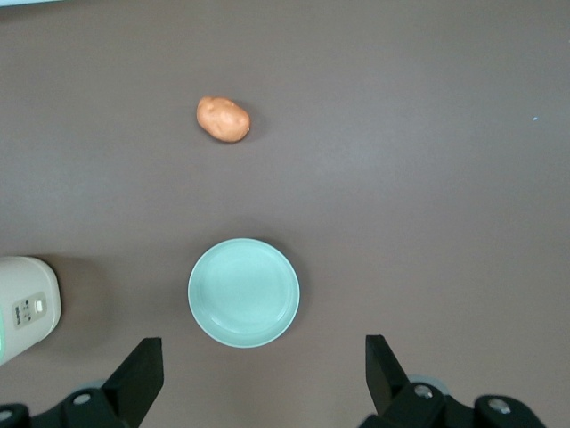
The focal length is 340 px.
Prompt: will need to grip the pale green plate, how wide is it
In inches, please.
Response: 7.8 in.

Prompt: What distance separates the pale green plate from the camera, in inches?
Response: 24.7 in.

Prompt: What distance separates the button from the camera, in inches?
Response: 22.2 in.

